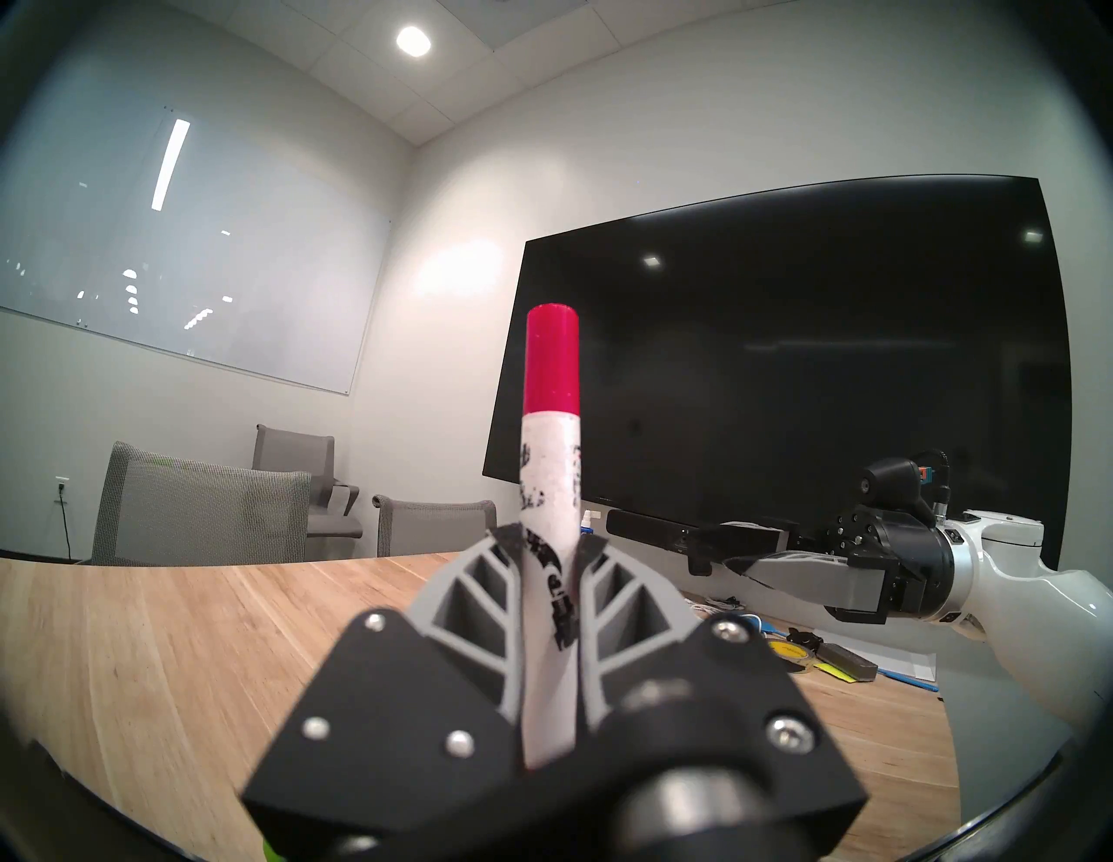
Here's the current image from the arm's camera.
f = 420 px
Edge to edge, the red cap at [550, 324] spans 0.6 inches.
